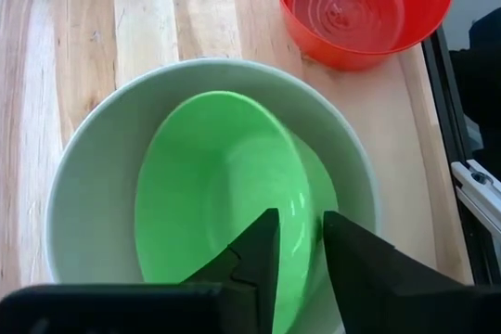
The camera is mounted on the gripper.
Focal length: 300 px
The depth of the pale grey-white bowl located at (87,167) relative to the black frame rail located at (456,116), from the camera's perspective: closer.
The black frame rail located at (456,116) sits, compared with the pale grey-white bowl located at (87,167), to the right in the photo.
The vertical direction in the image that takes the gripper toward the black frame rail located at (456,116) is up.
